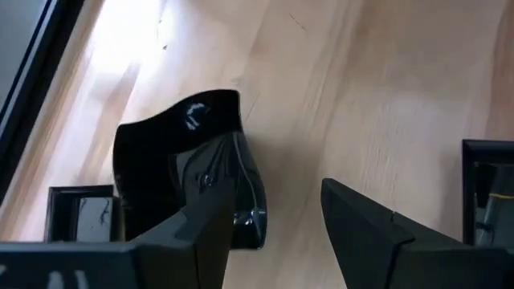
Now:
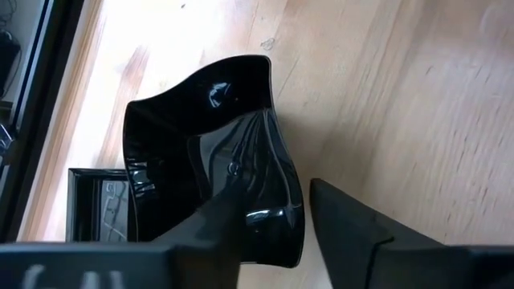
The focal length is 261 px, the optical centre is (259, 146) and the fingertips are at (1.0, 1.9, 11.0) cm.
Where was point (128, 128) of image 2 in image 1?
[117, 147]
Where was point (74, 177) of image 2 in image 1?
[53, 194]
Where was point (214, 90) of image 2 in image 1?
[195, 116]
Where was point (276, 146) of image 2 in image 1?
[245, 161]
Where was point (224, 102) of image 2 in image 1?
[200, 126]
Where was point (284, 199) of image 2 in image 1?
[251, 205]
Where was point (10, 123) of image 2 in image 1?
out of view
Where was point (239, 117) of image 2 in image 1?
[213, 138]
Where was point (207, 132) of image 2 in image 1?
[185, 151]
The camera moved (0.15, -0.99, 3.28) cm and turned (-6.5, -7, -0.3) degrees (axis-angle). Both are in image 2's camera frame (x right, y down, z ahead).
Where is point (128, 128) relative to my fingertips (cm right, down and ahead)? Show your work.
Match in image 1: (117, 147)
Lens distortion: small
Without the rotation = (117, 147) rotated by (6.5, 7, 0.3) degrees = (155, 117)
Shift in x = 155 − 128 = 27 px
Pixels from centre = 155 − 259 = -104 px
Depth = (focal length × move right − pixels from centre × move ahead) / shift = (261 × 0.15 − (-104) × 3.28) / 27 = (39.15 − (-341.12)) / 27 = 380.27 / 27 = 14.1 cm
Right of the camera = (x − centre x) × depth / focal length = (128 − 259) × 14.1 / 261 = -7.1 cm
Down from the camera = (y − centre y) × depth / focal length = (128 − 146) × 14.1 / 261 = -1.0 cm
Offset = (right, down, depth) − fingertips = (-7.1, -1.0, 14.1) − (1.0, 1.9, 11.0) = (-8.1, -2.9, 3.1) cm
If I closed now, would that point be between the fingertips? no
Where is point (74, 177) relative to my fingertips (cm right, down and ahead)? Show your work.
Match in image 1: (53, 194)
Lens distortion: small
Without the rotation = (53, 194) rotated by (6.5, 7, 0.3) degrees = (103, 160)
Shift in x = 103 − 74 = 29 px
Pixels from centre = 103 − 259 = -156 px
Depth = (focal length × move right − pixels from centre × move ahead) / shift = (261 × 0.15 − (-156) × 3.28) / 29 = (39.15 − (-511.68)) / 29 = 550.83 / 29 = 19.0 cm
Right of the camera = (x − centre x) × depth / focal length = (74 − 259) × 19.0 / 261 = -13.5 cm
Down from the camera = (y − centre y) × depth / focal length = (177 − 146) × 19.0 / 261 = 2.3 cm
Offset = (right, down, depth) − fingertips = (-13.5, 2.3, 19.0) − (1.0, 1.9, 11.0) = (-14.5, 0.4, 8.0) cm
If I closed now, would that point be between the fingertips? no
